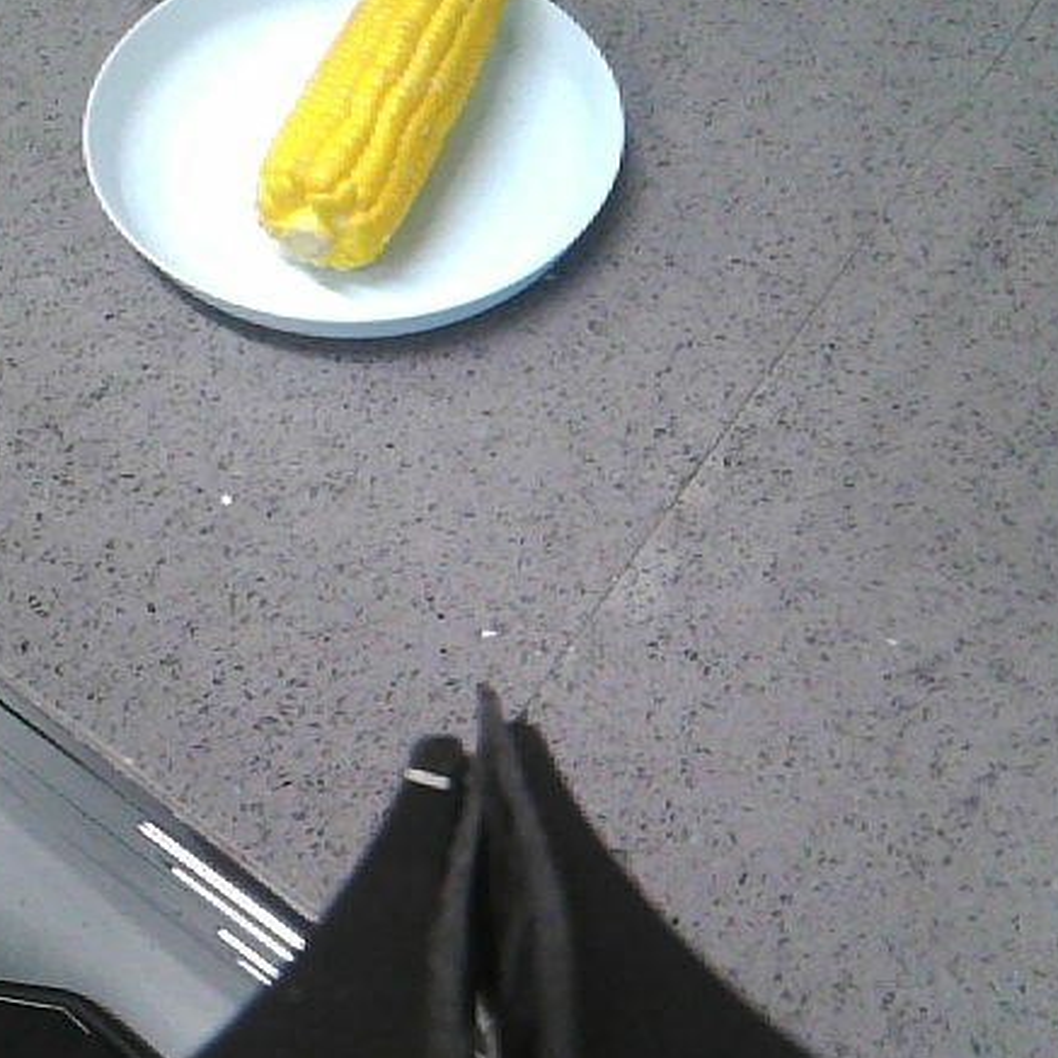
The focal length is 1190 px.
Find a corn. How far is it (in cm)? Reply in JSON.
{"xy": [359, 144], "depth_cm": 36.2}
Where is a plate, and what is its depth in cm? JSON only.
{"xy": [192, 95], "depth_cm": 43.4}
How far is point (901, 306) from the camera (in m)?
0.396
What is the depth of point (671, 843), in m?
0.305
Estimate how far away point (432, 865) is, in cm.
8.7
